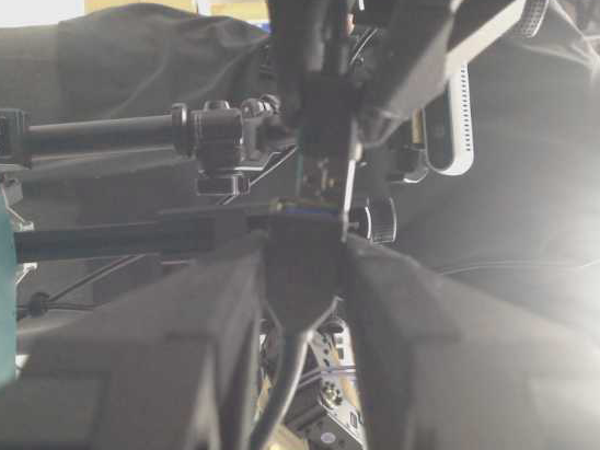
(1) how far away is the surface at <158, 193> from the surface at <160, 44>
(1) 23.5 in
(2) 94.9 in
(3) 47.3 in
(4) 11.7 in
Solution: 4
(2) If you measured from the camera, would the surface at <250, 61> or the surface at <13, 226> be closer?
(1) the surface at <250, 61>
(2) the surface at <13, 226>
Solution: 2
(3) What's the distance between the surface at <433, 14> and the surface at <240, 69>?
(1) 56.9 in
(2) 31.6 in
(3) 17.5 in
(4) 9.7 in
Solution: 2
(4) Determine the distance from the surface at <250, 61> to the surface at <222, 226>.
(1) 31.8 in
(2) 70.9 in
(3) 47.5 in
(4) 21.3 in
Solution: 4
(5) Does the surface at <160, 44> fall at a range of less than 69 in from the camera?
(1) Yes
(2) No
Solution: 1
